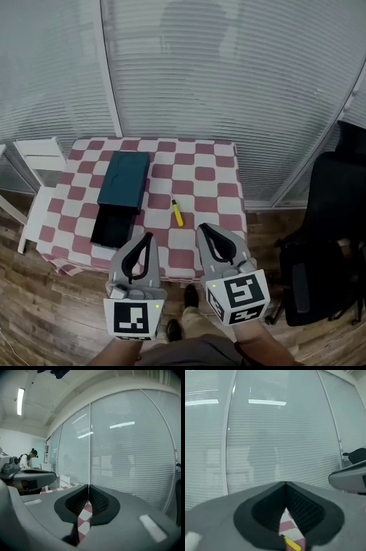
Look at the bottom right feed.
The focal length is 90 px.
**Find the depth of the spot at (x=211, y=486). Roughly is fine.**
57 centimeters

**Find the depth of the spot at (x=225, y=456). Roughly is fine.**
59 centimeters

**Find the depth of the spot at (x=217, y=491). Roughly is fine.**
58 centimeters

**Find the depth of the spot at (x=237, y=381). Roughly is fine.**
59 centimeters

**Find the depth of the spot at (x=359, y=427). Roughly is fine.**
89 centimeters

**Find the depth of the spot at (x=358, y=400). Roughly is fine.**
95 centimeters

